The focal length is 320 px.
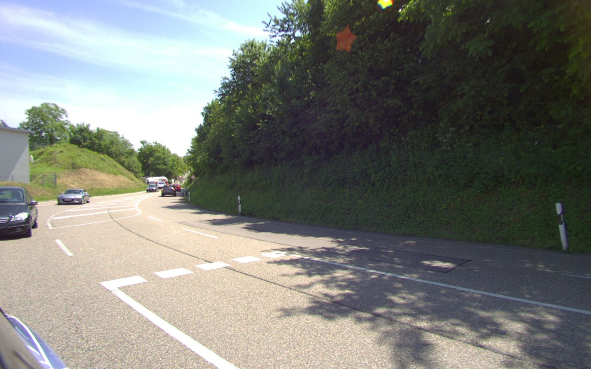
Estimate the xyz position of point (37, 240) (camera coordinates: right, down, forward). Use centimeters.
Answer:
(-651, 137, 798)

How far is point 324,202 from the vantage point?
1417 cm

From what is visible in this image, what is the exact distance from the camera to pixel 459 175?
36.2 feet

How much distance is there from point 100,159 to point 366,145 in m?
64.5

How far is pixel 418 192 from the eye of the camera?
11.5 meters

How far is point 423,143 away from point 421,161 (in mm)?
1641

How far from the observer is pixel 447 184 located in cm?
1118

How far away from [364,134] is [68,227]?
12.6 m

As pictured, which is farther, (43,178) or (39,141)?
(39,141)

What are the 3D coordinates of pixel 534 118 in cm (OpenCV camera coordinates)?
(841, -225, 1139)

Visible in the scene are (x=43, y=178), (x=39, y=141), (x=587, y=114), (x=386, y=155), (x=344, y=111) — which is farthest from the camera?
(x=39, y=141)

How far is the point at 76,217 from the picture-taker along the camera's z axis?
13760mm

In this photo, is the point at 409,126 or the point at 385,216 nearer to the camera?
the point at 385,216

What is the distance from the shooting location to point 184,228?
10.4 metres

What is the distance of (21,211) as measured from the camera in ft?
34.6

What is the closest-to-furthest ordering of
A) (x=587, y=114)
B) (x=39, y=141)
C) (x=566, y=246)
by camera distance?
(x=566, y=246) < (x=587, y=114) < (x=39, y=141)

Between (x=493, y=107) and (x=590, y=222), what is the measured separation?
198 inches

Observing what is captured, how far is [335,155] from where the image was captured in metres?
16.9

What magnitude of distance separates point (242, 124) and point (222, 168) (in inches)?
410

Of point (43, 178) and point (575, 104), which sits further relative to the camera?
point (43, 178)

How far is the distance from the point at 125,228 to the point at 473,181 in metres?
11.0

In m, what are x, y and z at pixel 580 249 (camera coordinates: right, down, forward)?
(5.82, 1.28, 6.65)

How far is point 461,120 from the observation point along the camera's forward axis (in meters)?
12.7
